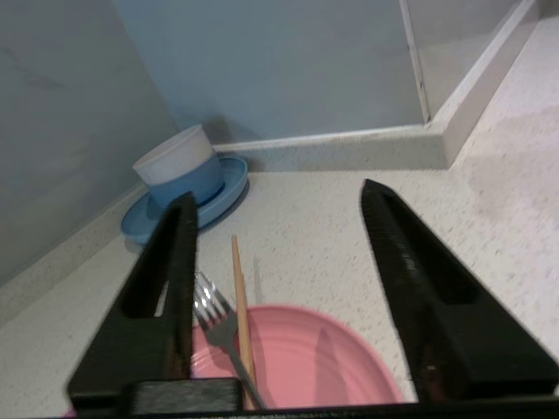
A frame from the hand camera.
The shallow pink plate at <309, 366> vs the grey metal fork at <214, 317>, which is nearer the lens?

shallow pink plate

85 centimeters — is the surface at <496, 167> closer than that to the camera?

yes

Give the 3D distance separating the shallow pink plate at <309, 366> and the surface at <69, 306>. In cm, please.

35.1

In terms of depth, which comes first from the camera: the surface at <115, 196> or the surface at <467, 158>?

surface at <467, 158>

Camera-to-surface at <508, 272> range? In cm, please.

26.2

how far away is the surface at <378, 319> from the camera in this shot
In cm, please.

26.4

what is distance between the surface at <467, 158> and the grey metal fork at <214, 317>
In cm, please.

30.0

